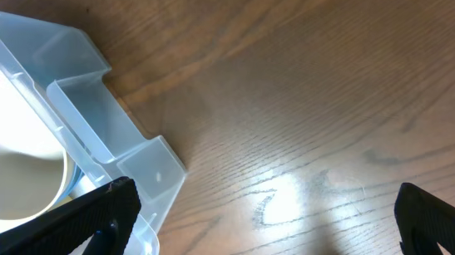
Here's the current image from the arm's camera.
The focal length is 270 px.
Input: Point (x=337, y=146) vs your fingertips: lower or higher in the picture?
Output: higher
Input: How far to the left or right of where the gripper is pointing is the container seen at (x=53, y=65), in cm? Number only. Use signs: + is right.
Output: -20.7
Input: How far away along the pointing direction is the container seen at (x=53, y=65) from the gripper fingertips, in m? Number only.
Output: 0.182
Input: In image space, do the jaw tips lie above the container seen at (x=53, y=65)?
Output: no
